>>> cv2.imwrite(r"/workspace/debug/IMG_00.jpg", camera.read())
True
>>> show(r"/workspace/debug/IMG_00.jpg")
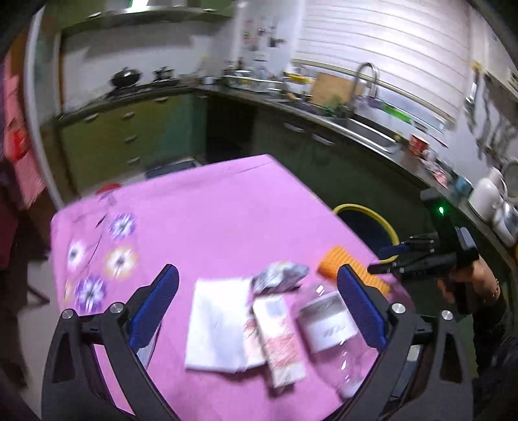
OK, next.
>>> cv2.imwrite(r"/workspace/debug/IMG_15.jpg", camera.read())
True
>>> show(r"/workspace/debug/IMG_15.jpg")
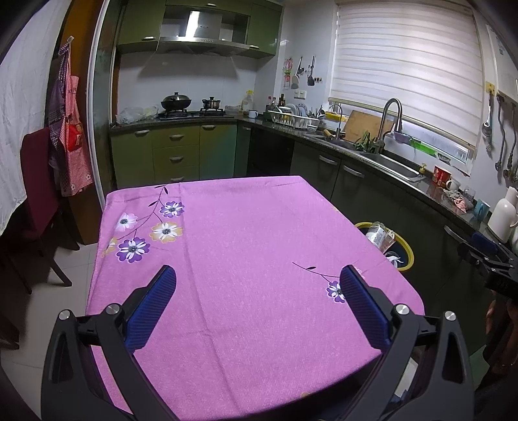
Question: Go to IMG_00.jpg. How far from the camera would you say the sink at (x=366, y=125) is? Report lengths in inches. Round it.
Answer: I'd estimate 42 inches.

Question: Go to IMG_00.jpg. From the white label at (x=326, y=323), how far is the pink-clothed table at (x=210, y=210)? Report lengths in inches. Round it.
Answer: Close to 12 inches.

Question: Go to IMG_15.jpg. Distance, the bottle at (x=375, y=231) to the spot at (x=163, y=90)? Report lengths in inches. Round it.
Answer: About 91 inches apart.

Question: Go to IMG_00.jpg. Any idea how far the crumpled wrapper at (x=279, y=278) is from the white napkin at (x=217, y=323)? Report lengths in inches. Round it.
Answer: Close to 4 inches.

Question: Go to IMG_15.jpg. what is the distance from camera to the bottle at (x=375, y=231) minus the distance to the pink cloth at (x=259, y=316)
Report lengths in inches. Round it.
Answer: Estimated 11 inches.

